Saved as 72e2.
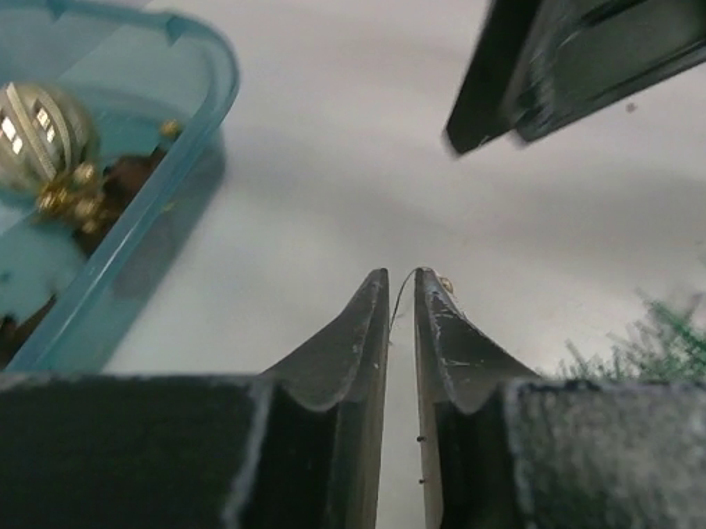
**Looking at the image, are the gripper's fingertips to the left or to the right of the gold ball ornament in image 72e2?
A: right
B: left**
A

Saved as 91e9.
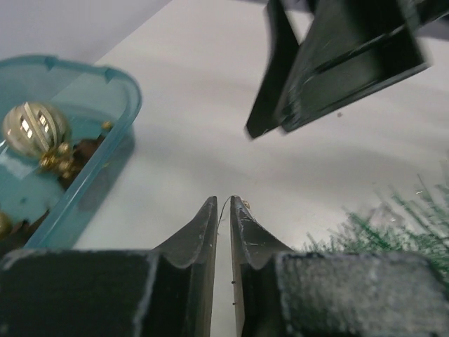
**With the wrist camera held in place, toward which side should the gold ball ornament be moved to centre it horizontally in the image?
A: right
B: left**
A

